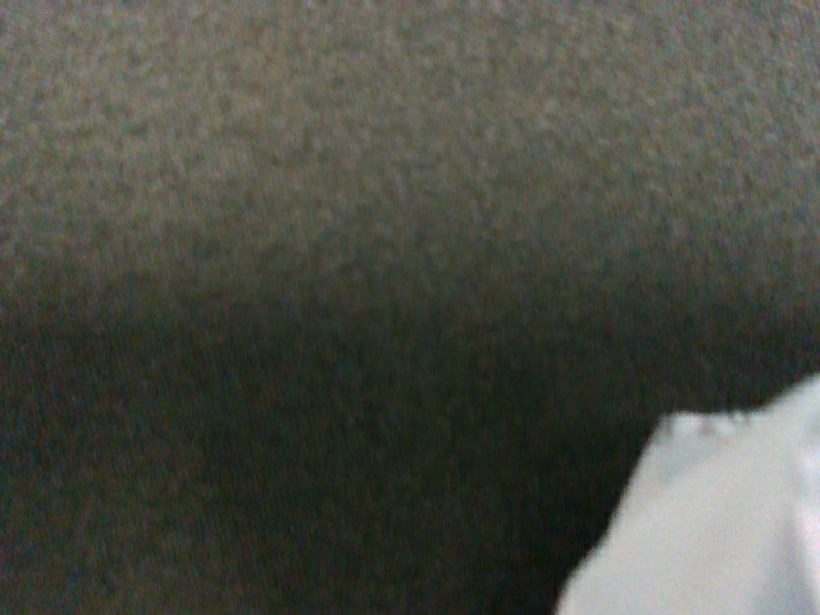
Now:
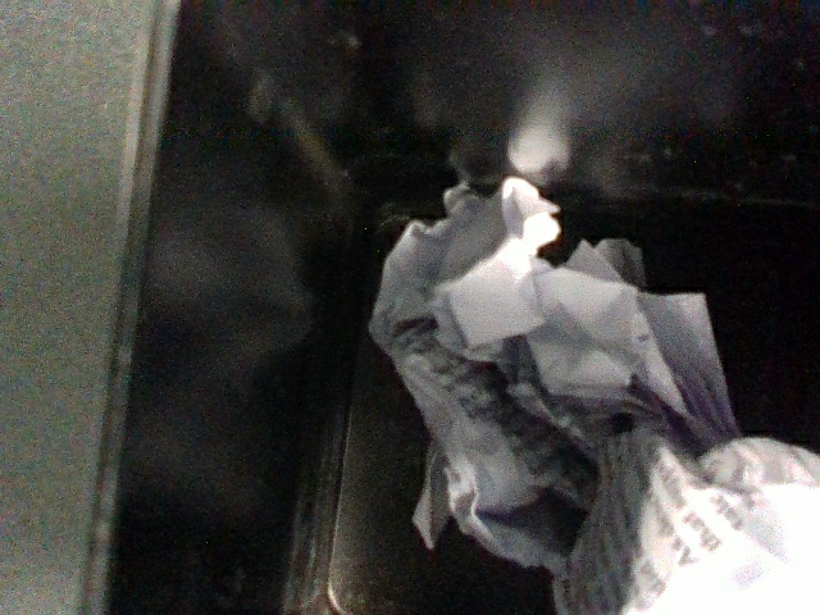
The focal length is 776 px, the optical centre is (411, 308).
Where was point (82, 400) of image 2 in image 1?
out of view
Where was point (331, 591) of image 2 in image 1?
out of view
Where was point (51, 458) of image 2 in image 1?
out of view
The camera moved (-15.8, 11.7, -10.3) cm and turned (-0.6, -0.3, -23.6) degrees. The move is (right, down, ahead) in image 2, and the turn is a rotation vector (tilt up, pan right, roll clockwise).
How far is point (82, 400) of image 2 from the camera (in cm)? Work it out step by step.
Same point in image 1: out of view, so can't triangulate
Depth ≈ 17.8 cm
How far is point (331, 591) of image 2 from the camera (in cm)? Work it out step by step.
Same point in image 1: out of view, so can't triangulate
Depth ≈ 17.4 cm
